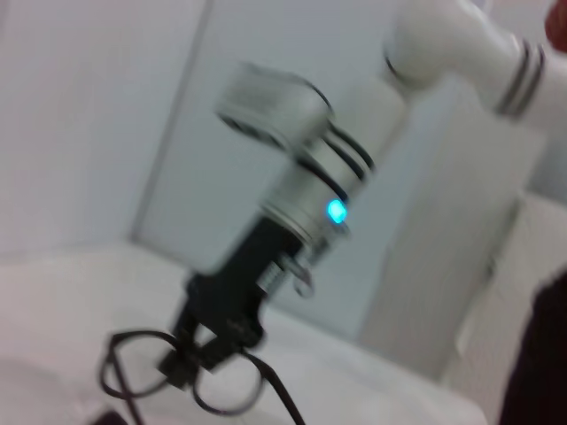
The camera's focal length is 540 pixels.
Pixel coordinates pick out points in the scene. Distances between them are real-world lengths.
The estimated distance from pixel (298, 319) to pixel (520, 265) is 44.6 inches.
The estimated distance from pixel (27, 328) to pixel (78, 173) is 10.7 inches.
The estimated distance from pixel (323, 266) to pixel (82, 188) is 15.9 inches.
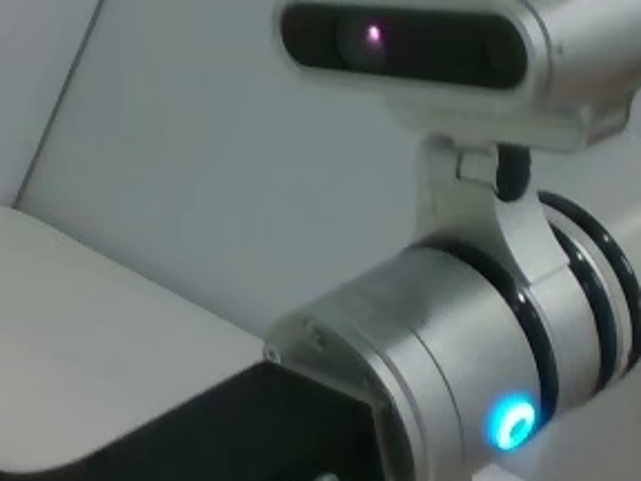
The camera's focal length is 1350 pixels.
The estimated distance from pixel (265, 430) to pixel (430, 417) is 1.7 inches.
The estimated distance from pixel (245, 310) to pixel (323, 237) is 2.9 inches.
The estimated distance from pixel (141, 279) to pixel (497, 179) is 22.3 inches.
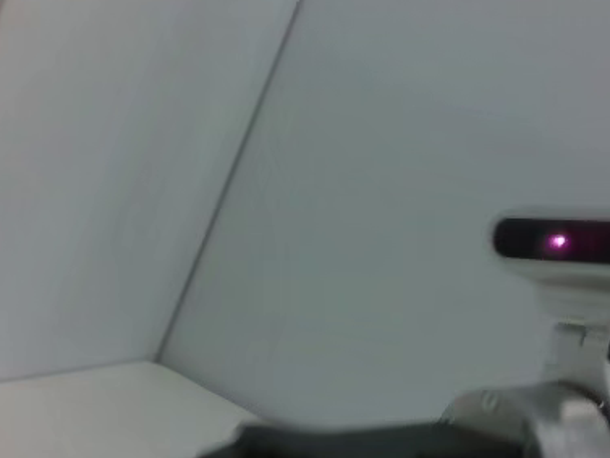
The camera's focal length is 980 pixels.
The estimated distance from pixel (238, 57) to pixel (282, 67) is 3.0 inches.
The estimated distance from pixel (283, 162) to pixel (594, 67) is 11.0 inches.
The estimated distance from pixel (457, 86) to pixel (387, 128) is 2.7 inches.
